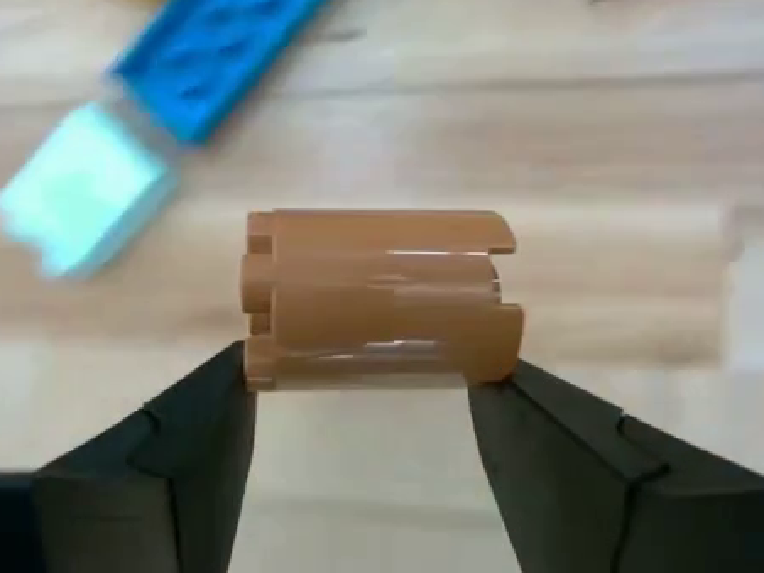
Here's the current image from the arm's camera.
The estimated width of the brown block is 4.0 cm.
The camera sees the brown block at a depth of 8.4 cm.
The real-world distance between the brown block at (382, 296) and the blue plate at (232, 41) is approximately 10.1 cm.
